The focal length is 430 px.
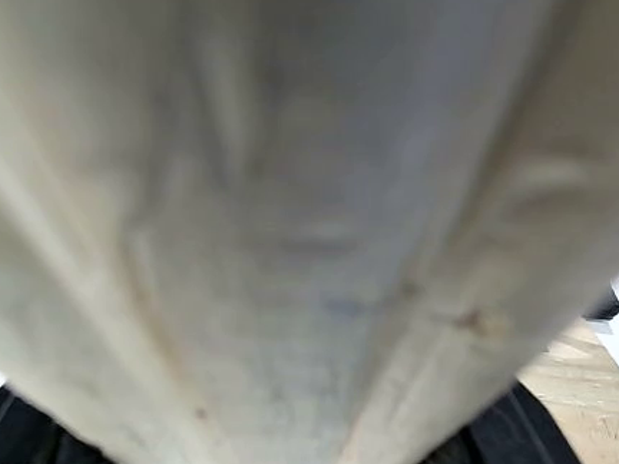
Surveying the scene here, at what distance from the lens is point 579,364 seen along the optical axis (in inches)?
9.63

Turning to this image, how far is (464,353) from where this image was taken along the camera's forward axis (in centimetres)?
5.1

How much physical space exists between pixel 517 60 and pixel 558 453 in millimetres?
46

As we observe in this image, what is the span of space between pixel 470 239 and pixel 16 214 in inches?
1.67

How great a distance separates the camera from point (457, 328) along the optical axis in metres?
0.05

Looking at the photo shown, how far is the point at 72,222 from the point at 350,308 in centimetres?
2.9

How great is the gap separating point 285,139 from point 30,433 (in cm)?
5.0

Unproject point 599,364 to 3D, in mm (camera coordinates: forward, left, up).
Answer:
(249, -158, -73)

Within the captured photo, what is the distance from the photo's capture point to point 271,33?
0.03 metres

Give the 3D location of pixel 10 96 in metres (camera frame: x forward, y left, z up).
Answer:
(0.033, 0.024, 0.011)

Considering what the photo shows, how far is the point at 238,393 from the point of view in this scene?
0.05 m

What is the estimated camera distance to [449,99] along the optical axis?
3.7 cm

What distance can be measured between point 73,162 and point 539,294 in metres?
0.05

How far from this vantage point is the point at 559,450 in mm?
55

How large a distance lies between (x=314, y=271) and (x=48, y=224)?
26 mm

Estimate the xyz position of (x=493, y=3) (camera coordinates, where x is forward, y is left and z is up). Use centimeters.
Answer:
(3.4, -1.4, 1.7)

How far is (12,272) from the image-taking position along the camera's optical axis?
41 mm

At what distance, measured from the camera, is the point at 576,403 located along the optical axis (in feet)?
0.73
